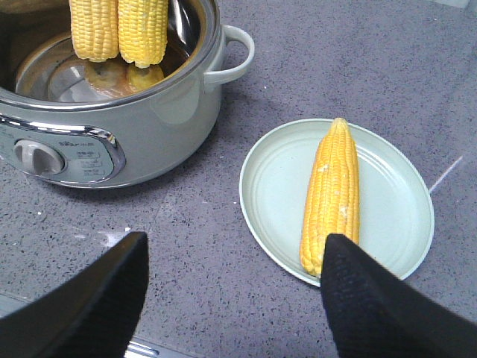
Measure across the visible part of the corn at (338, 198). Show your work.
True span ≈ 4.8 cm
Opposite edges: (307, 194), (358, 201)
Span in the image = √((358 − 307)² + (201 − 194)²) = 51 px
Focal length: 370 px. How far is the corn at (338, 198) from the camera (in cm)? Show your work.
Depth = focal length × true span / span in the image = 370 × 4.8 / 51 = 34.8 cm
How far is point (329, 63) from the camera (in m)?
0.53
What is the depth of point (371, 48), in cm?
56.0
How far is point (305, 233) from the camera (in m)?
0.34
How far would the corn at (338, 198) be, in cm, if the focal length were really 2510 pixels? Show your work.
Depth = focal length × true span / span in the image = 2510 × 4.8 / 51 = 236.2 cm
